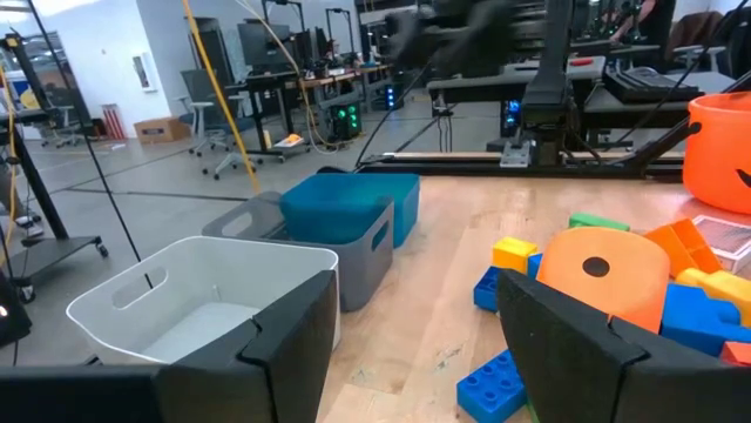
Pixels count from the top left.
### what's the side-to-side gap from the fingers to the white bin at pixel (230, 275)
left 16.9 cm

### From the wrist camera, does the orange soft die at pixel (606, 266) show up left or right of the gripper?
right

